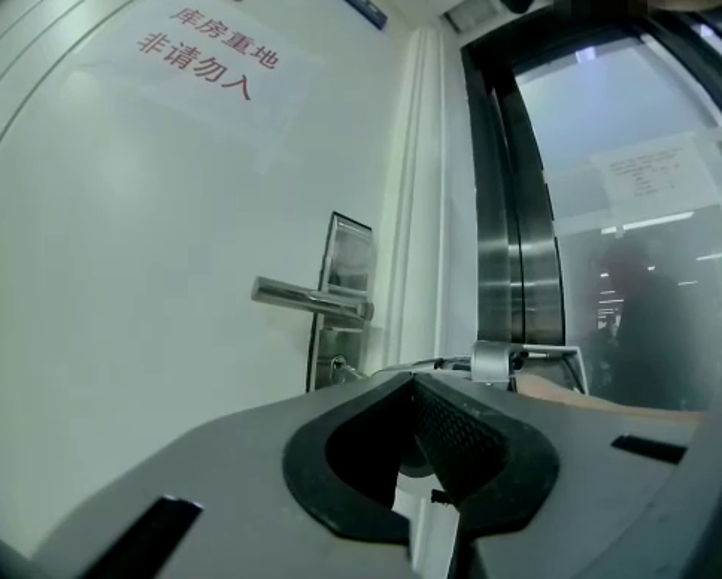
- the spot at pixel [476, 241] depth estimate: 51.5 cm
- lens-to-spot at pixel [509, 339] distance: 42.2 cm
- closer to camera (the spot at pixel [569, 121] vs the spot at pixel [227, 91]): The spot at pixel [227, 91]
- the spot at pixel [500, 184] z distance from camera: 50.3 cm
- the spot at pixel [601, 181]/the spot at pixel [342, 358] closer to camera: The spot at pixel [342, 358]
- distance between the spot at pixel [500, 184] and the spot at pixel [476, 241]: 19.0 cm
